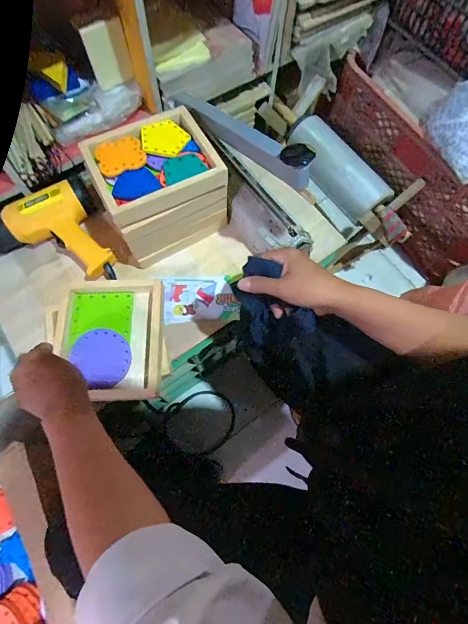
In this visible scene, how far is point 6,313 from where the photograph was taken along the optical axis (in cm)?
59.4

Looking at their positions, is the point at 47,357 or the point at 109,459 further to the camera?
the point at 47,357

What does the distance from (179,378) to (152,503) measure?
1.769 feet

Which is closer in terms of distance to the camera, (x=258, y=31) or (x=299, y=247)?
(x=299, y=247)

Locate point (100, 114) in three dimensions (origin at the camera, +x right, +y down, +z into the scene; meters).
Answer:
(-0.258, -0.381, 0.663)

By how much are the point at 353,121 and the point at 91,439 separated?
976 millimetres

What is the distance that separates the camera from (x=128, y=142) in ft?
1.787

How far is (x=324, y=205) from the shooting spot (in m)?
1.005

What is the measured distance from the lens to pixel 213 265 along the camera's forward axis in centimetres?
64.5

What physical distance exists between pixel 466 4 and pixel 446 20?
44 millimetres

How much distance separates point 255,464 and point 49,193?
28.84 inches

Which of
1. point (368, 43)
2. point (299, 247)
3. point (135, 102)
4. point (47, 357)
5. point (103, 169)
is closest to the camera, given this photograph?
point (47, 357)

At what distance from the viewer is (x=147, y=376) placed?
0.510m

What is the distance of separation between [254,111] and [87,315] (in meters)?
0.624

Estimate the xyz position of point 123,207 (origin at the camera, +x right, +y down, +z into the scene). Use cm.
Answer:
(-15.8, -15.0, 49.4)

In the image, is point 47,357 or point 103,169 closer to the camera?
point 47,357

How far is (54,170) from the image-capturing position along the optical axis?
638 mm

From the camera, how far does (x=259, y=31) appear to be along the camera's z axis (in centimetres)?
68.8

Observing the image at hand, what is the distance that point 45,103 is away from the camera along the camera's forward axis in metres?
0.619

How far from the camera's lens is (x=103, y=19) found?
56.4 centimetres

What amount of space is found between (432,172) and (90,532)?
3.055 ft

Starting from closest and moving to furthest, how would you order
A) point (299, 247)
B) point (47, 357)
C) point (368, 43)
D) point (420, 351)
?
point (420, 351) < point (47, 357) < point (299, 247) < point (368, 43)

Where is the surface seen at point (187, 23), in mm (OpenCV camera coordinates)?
(-94, -580, 690)
